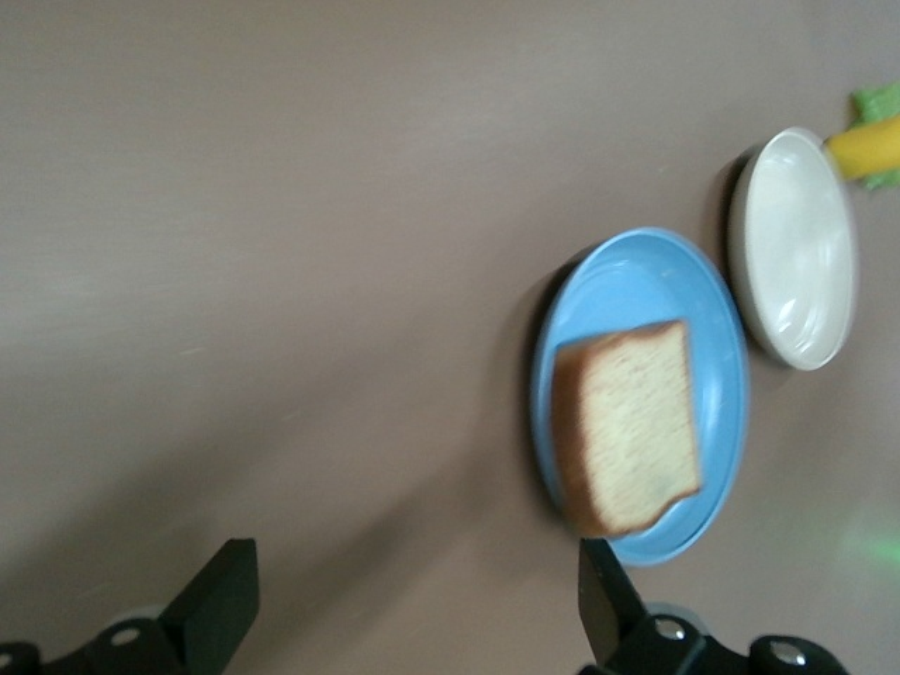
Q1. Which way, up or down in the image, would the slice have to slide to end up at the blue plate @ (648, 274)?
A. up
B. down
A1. A. up

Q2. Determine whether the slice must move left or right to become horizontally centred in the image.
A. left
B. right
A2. A. left

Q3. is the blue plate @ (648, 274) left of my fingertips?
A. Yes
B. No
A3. B. No

